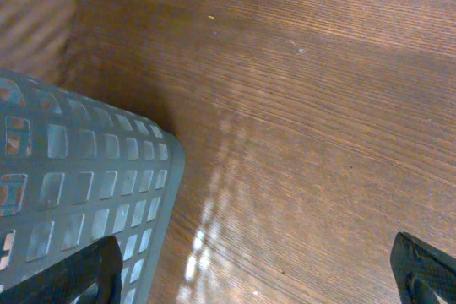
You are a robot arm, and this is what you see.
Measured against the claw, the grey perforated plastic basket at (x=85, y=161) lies left.
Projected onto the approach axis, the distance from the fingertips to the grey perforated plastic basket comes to 10.5 cm.
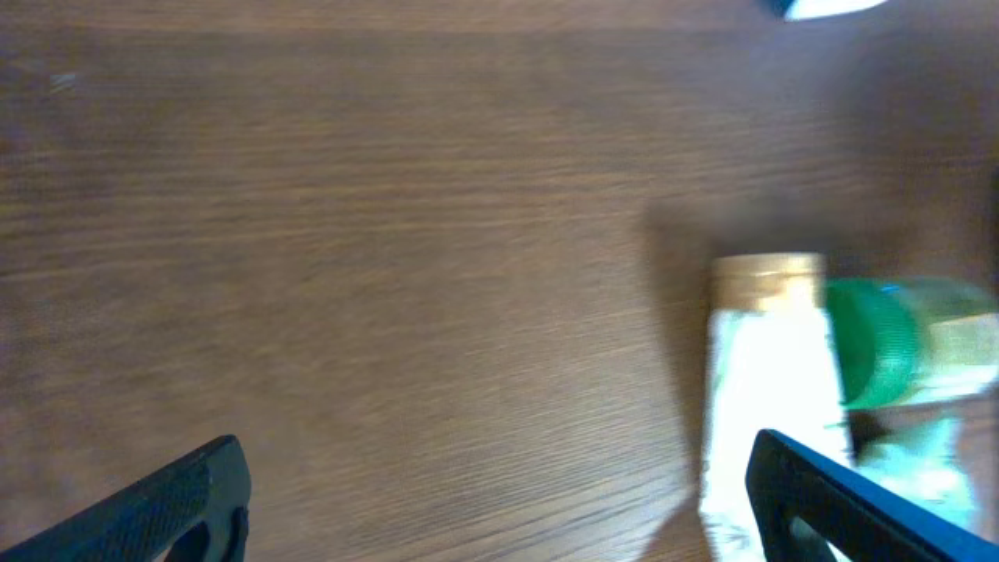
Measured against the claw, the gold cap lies right.
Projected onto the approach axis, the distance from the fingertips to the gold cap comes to 14.8 cm.
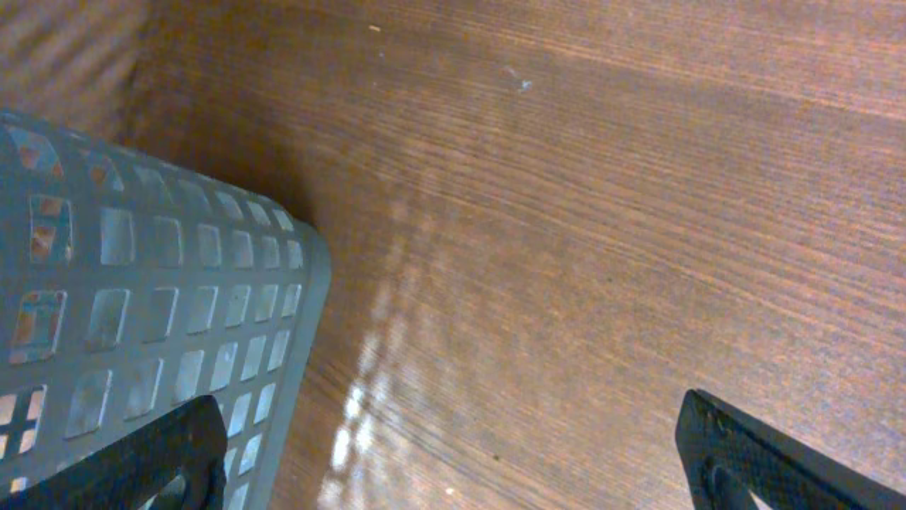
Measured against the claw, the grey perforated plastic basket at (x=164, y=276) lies left.
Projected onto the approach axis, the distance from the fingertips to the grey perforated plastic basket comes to 10.5 cm.
